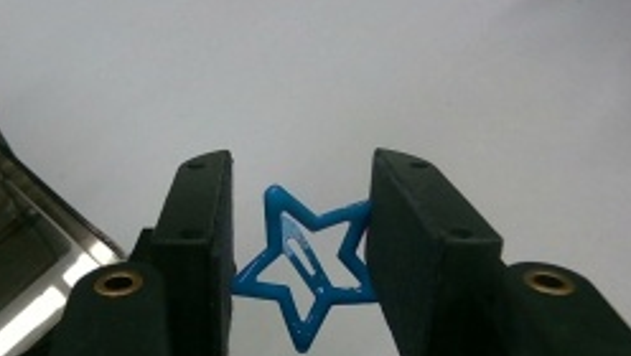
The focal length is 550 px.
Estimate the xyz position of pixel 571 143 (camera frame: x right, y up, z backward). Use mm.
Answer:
(124, 16, -284)

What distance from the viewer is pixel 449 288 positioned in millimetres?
79

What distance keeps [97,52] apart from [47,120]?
5.5 centimetres

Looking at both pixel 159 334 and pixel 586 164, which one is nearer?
pixel 159 334

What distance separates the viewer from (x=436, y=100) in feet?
0.978

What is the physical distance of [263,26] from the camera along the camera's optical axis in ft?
1.081

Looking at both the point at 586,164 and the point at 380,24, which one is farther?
the point at 380,24

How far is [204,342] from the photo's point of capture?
0.268 ft

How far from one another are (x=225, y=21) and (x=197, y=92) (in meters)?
0.059

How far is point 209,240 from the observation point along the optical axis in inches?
3.12

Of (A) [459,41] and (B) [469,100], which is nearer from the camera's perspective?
(B) [469,100]

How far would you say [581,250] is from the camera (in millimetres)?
248

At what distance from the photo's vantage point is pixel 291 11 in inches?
13.32

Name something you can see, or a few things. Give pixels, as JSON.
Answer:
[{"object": "blue star clip", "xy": [309, 268]}]

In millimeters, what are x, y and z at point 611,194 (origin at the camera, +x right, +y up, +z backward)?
(135, -8, -266)

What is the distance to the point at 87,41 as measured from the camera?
0.319 meters

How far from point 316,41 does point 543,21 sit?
13.2 cm

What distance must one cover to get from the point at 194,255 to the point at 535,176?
0.746 feet
